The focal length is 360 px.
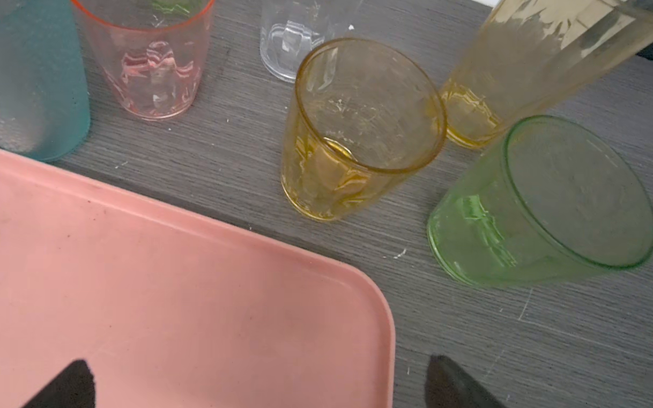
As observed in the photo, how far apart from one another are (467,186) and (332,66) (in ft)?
0.35

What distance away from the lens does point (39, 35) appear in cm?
13.6

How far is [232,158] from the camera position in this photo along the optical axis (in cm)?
25.5

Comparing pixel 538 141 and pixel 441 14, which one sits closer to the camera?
pixel 538 141

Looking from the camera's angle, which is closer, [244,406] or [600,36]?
[244,406]

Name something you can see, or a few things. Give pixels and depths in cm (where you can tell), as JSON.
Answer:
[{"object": "short amber tumbler", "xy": [360, 133]}, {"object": "flat salmon-pink rectangular tray", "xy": [103, 316], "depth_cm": 18.9}, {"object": "tall yellow tumbler", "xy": [566, 27], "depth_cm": 22.8}, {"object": "short green tumbler", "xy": [543, 200]}]

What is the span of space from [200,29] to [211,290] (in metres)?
0.14

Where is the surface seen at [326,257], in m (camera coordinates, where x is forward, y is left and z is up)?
(0.235, 0.003, -0.031)

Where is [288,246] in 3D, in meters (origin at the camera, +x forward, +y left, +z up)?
(0.229, 0.026, -0.025)

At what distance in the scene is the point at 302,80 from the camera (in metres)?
0.19

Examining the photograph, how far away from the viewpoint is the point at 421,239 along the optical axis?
28.1 centimetres

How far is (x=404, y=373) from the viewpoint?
0.24 m

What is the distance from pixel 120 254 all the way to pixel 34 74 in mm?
105

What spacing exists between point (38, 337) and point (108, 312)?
0.04m

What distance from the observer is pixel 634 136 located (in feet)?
1.34

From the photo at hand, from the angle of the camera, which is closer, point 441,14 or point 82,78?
point 82,78

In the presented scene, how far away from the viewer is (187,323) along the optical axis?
204 millimetres

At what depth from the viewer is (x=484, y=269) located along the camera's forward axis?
0.811 ft
